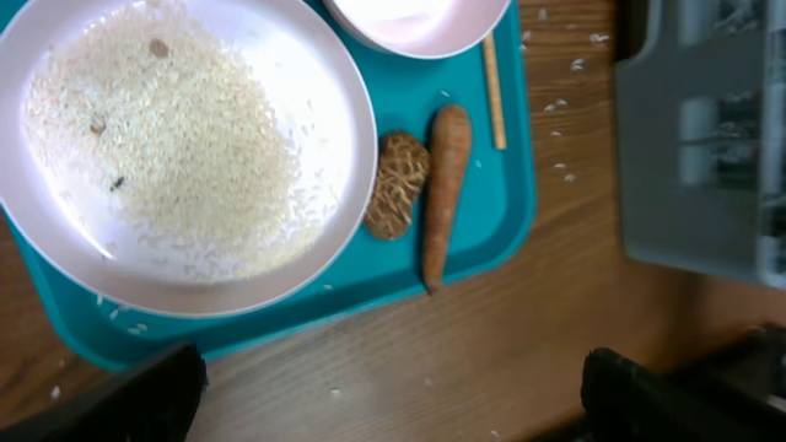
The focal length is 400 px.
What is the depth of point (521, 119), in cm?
27.8
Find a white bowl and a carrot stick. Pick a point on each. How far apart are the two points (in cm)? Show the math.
White bowl: pixel (426, 30), depth ≈ 25.0 cm
Carrot stick: pixel (451, 133), depth ≈ 24.9 cm
Difference in the image plane ≈ 6.7 cm
Depth difference = 25.0 - 24.9 = 0.1 cm
Distance = sqrt(difference in the image plane^2 + depth difference^2) = sqrt(6.7^2 + 0.1^2) = 6.7 cm
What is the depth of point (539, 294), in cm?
33.0
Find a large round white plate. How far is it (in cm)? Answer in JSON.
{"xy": [296, 54], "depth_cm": 23.0}
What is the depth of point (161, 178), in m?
0.219
